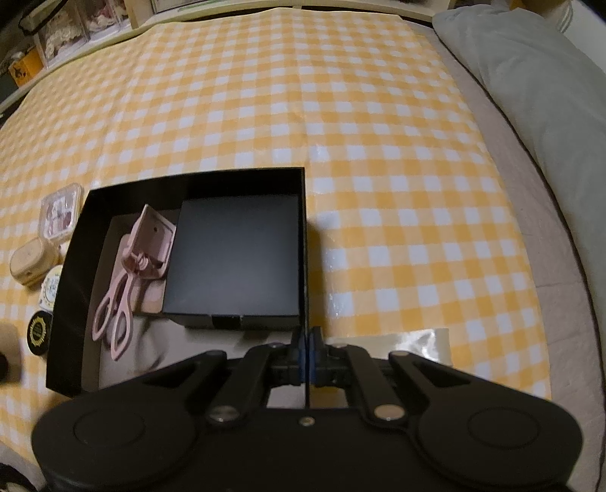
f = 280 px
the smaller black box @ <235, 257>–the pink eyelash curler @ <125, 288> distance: 10.0 centimeters
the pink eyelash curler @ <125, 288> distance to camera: 18.7 centimeters
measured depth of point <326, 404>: 16.5 centimeters
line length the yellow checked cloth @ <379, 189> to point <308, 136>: 9.2 centimeters
